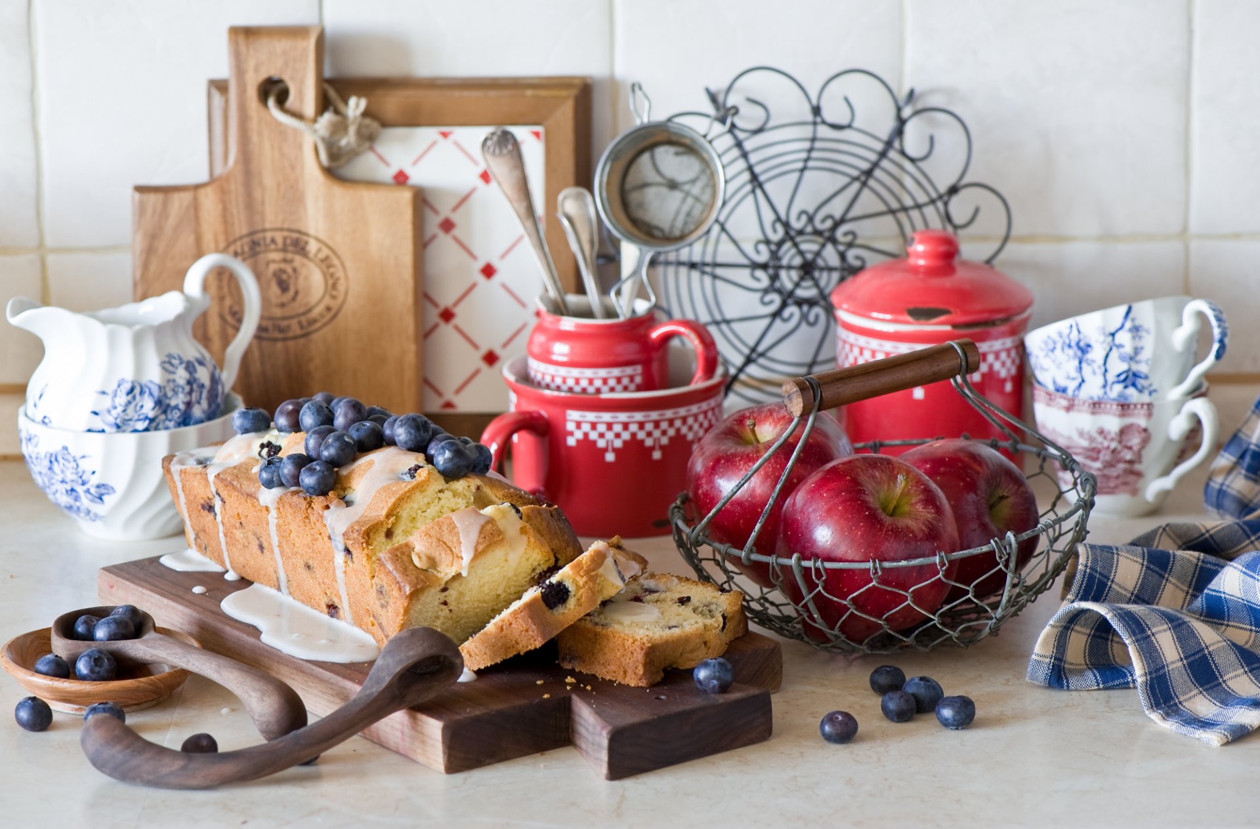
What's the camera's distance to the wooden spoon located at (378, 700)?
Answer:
Approximately 81.8 centimeters
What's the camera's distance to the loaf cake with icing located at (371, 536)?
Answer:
Approximately 89.5 centimeters
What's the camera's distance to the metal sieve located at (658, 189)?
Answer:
Approximately 113.3 centimeters
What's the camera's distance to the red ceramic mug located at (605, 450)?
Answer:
Approximately 107.5 centimeters
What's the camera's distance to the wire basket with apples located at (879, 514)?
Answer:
Approximately 88.9 centimeters
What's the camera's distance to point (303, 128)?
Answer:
Approximately 117.4 centimeters
